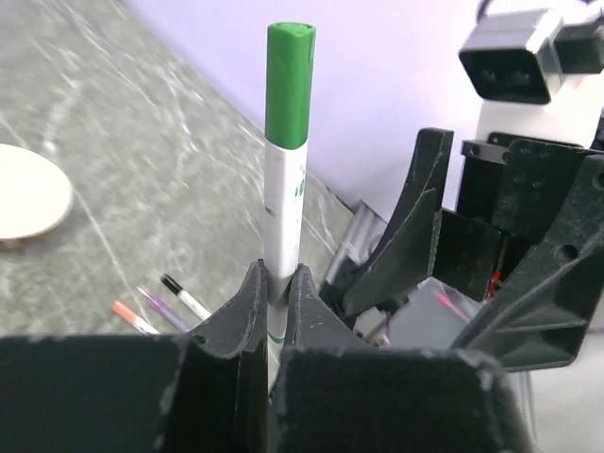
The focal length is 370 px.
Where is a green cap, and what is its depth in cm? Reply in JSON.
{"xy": [290, 57], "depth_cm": 8.8}
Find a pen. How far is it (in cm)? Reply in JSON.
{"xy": [171, 283], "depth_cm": 47.9}
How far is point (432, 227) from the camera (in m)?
0.23
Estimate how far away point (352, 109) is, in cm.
74.6
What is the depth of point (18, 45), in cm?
54.6
